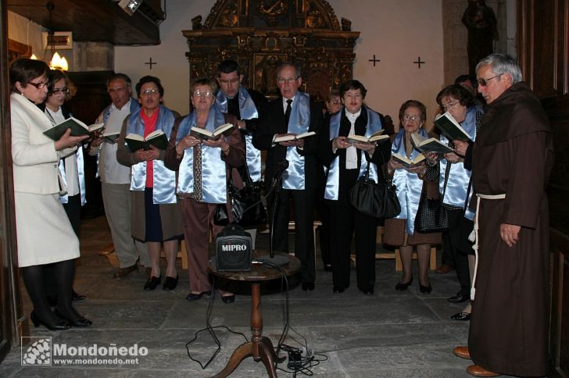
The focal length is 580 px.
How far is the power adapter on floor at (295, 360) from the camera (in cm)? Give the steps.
Edge pixels: (294, 350), (294, 370)
Physical span ≈ 11.3 cm
Apparent span = 370 − 350 = 20 px
Depth = focal length × physical span ÷ apparent span = 580 × 11.3 ÷ 20 = 327.7 cm
